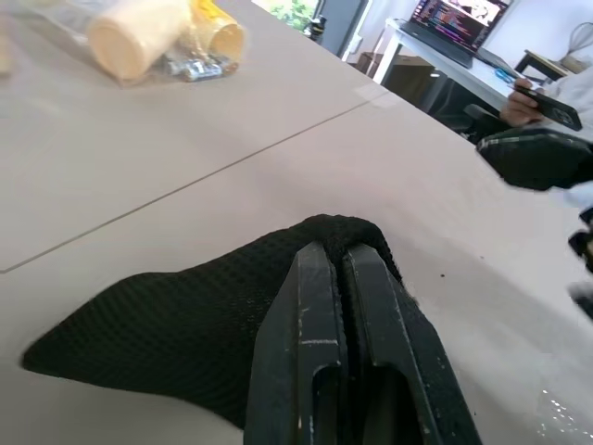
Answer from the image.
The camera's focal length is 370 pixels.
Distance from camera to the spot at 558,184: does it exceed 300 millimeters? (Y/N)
N
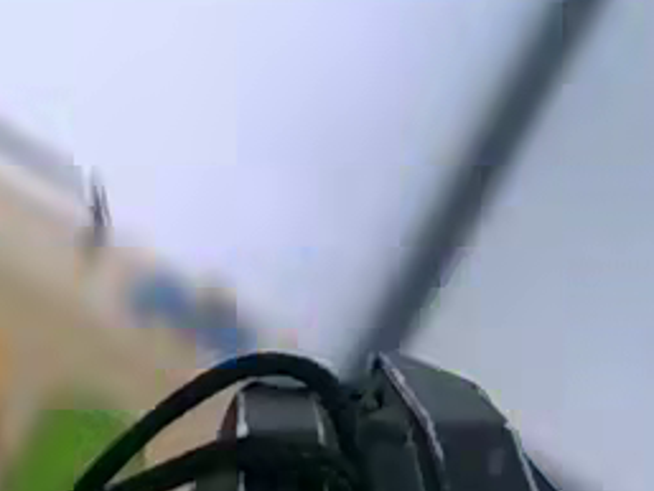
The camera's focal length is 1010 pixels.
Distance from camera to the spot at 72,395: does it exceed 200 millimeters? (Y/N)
Y
